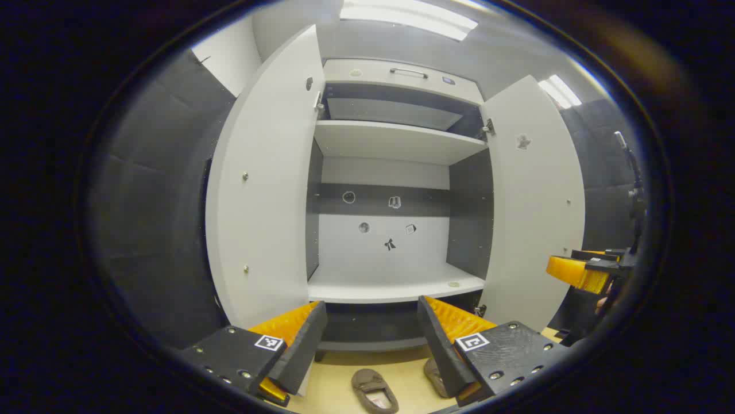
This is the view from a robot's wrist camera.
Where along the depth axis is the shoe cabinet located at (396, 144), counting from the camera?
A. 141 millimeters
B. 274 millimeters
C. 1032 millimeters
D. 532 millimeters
D.

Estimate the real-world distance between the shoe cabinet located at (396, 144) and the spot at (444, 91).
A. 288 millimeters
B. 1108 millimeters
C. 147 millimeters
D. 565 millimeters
A.

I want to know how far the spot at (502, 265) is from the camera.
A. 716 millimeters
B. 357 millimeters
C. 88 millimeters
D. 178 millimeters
B.

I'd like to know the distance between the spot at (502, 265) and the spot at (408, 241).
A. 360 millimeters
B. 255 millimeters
A.

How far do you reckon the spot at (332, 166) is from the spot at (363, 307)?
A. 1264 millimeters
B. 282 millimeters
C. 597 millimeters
C.

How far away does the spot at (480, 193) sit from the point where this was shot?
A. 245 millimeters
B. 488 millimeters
B.

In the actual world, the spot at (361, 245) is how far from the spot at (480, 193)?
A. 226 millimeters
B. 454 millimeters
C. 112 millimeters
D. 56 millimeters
B.

